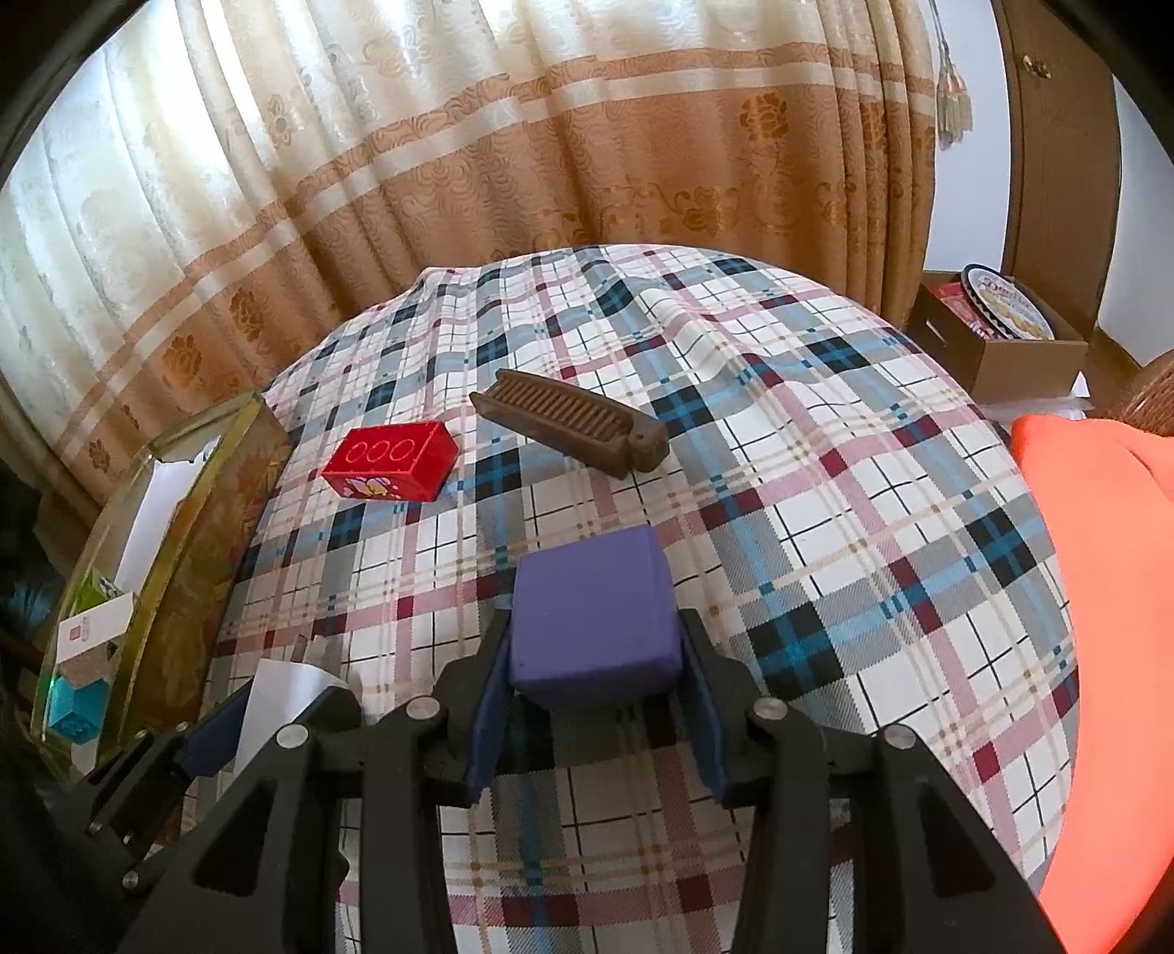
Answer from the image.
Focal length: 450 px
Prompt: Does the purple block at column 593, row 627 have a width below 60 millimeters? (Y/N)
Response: Y

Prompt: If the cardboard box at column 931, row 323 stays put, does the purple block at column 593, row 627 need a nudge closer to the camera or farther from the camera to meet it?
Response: Farther

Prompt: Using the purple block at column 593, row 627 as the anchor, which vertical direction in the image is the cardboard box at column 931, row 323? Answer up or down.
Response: Up

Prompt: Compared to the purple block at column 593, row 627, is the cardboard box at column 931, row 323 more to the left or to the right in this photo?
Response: Right

